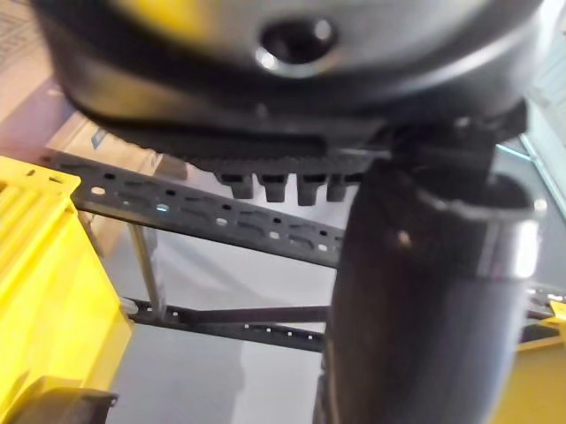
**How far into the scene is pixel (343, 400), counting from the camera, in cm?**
6.3 centimetres

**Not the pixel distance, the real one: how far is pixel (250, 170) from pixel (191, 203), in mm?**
240 millimetres

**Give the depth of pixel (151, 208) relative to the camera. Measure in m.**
0.277 metres

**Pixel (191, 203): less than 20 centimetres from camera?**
no

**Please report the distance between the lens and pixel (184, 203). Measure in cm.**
29.1 centimetres

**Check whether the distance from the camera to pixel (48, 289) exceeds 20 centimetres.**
yes

